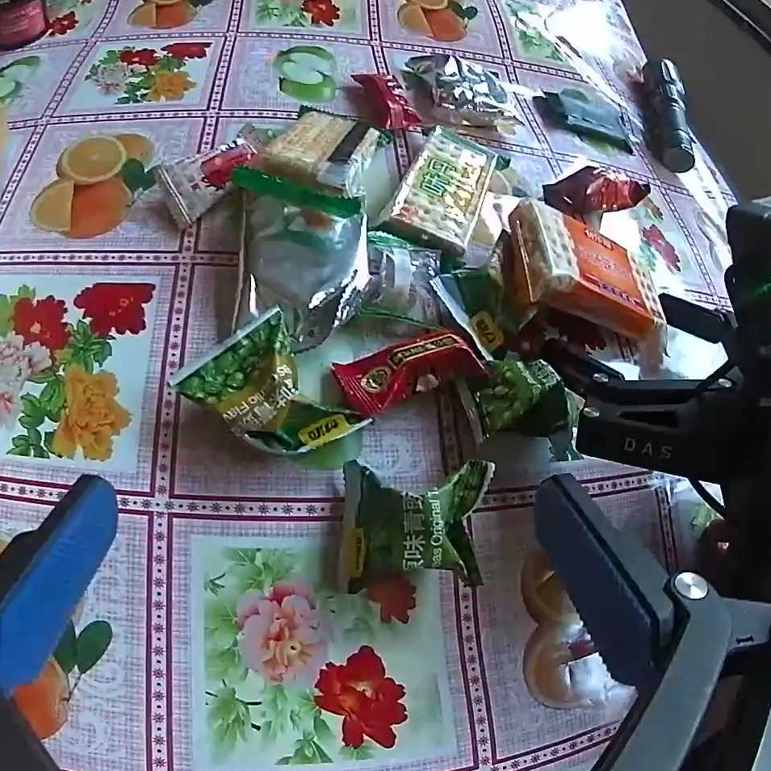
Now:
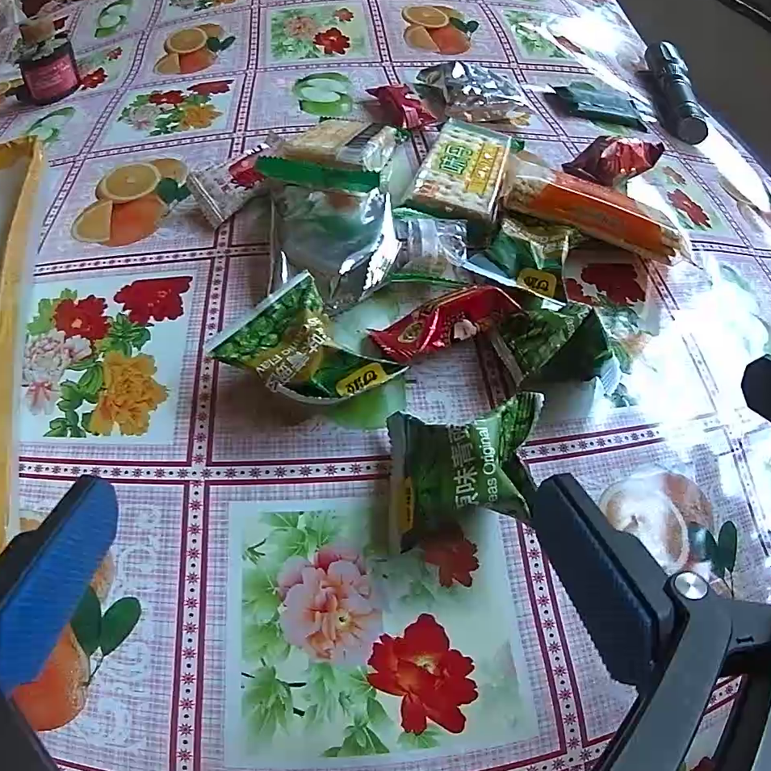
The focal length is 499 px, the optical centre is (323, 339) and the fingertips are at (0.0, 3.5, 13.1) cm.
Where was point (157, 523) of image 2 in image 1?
[124, 551]
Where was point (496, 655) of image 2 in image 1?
[424, 683]
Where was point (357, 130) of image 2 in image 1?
[339, 135]
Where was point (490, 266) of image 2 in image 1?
[458, 300]
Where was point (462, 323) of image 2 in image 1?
[426, 377]
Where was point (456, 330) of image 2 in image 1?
[419, 383]
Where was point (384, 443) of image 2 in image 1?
[339, 485]
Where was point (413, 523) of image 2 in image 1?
[362, 572]
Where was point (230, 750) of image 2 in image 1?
[198, 758]
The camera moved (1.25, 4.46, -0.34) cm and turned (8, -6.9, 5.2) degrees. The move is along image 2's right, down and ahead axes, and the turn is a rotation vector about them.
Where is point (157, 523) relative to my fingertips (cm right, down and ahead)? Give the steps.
In image 1: (124, 551)
Lens distortion: too large to triangulate
Estimated depth ≈ 16.9 cm
Right of the camera ≈ -6.2 cm
Down from the camera ≈ 6.8 cm
From the fingertips = (right, down, depth) - fingertips = (-6.2, 6.8, 16.9) - (0.0, 3.5, 13.1) = (-6.2, 3.3, 3.8) cm
Would the fingertips close on that exact spot? no
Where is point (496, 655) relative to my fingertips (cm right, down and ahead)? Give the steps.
In image 1: (424, 683)
Lens distortion: too large to triangulate
Estimated depth ≈ 13.5 cm
Right of the camera ≈ 5.8 cm
Down from the camera ≈ 10.6 cm
From the fingertips = (right, down, depth) - fingertips = (5.8, 10.6, 13.5) - (0.0, 3.5, 13.1) = (5.8, 7.1, 0.4) cm
Would the fingertips close on that exact spot? no
